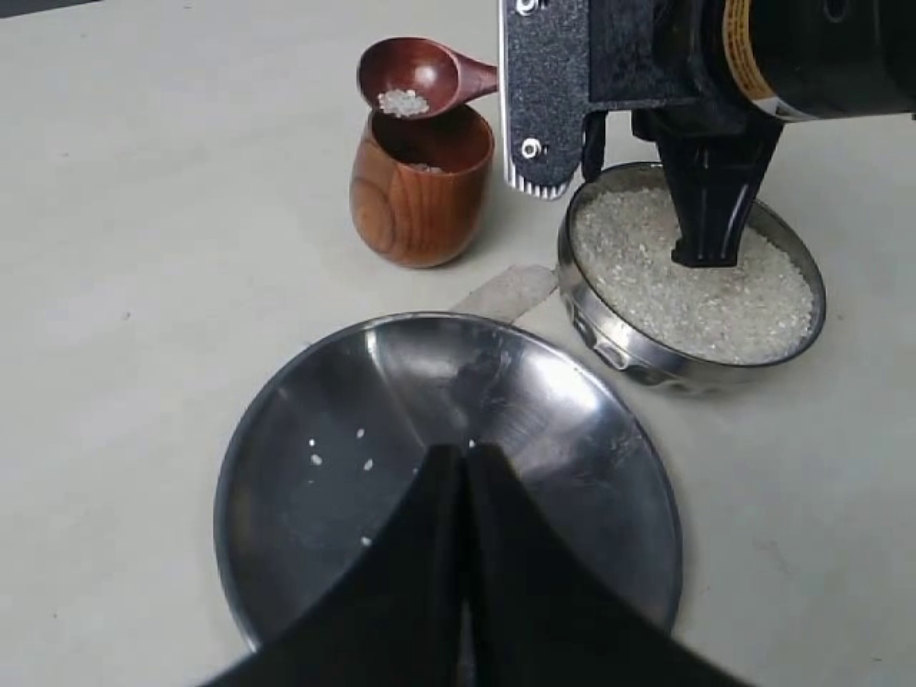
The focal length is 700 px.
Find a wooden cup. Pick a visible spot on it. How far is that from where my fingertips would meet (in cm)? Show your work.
Where the fingertips would meet: pixel (465, 499), depth ~ 12.0 cm
Wooden cup: pixel (415, 213), depth ~ 35.3 cm
Ahead = object depth - fingertip depth = 35.3 - 12.0 = 23.3 cm
Right of the fingertips ~ -2.2 cm
Down from the fingertips ~ -8.1 cm
Straight-line distance = sqrt(ahead**2 + right**2 + down**2) = sqrt(23.3**2 + (-2.2)**2 + (-8.1)**2) = 24.8 cm
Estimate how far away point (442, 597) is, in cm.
7.4
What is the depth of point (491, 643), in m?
0.066
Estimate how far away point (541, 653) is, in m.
0.062
